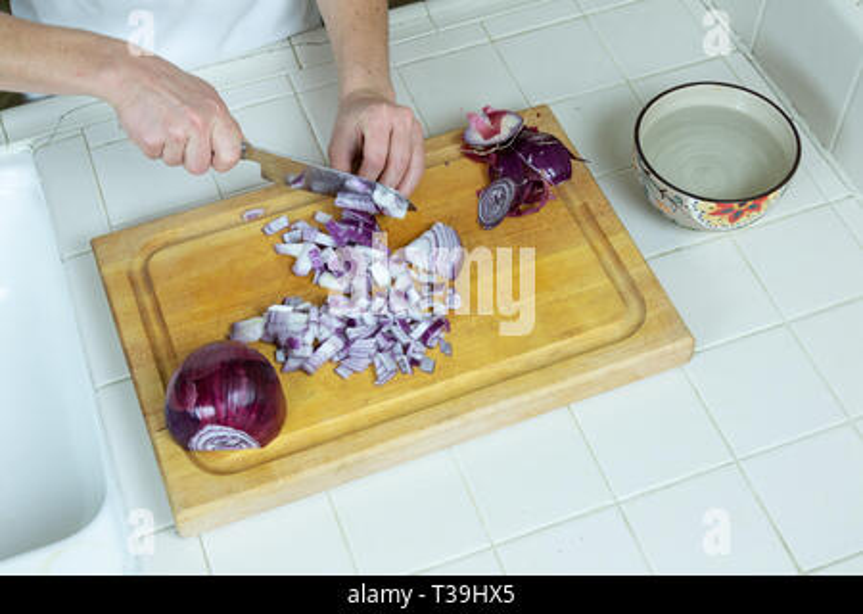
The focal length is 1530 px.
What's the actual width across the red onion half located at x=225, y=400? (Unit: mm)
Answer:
approx. 93 millimeters
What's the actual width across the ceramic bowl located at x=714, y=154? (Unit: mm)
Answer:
approx. 150 millimeters
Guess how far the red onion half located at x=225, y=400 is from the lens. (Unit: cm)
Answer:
approx. 120.4 centimeters
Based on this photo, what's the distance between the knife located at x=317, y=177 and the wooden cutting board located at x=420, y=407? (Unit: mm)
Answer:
approx. 231 millimeters
